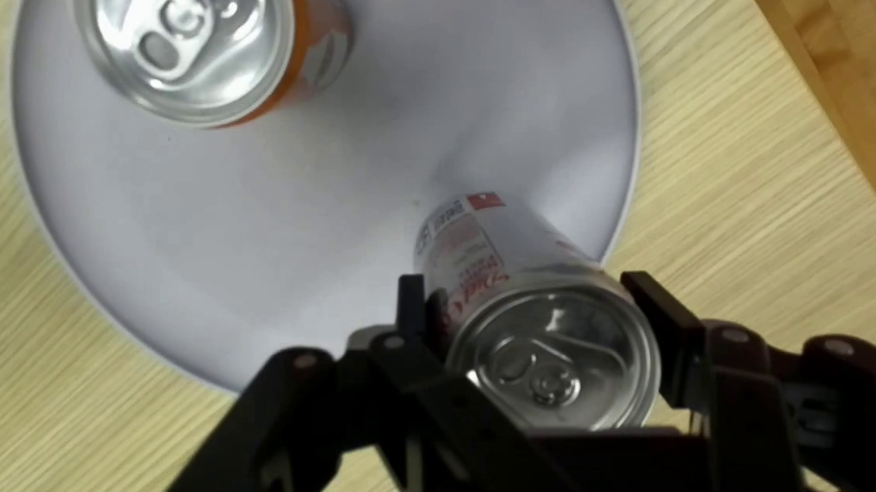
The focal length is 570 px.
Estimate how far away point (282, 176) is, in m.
0.258
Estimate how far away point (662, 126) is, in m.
0.255
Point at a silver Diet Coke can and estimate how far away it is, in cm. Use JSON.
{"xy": [551, 343], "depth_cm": 13.7}
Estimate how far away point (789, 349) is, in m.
0.298
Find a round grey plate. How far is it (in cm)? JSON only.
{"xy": [231, 231], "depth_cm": 26.6}
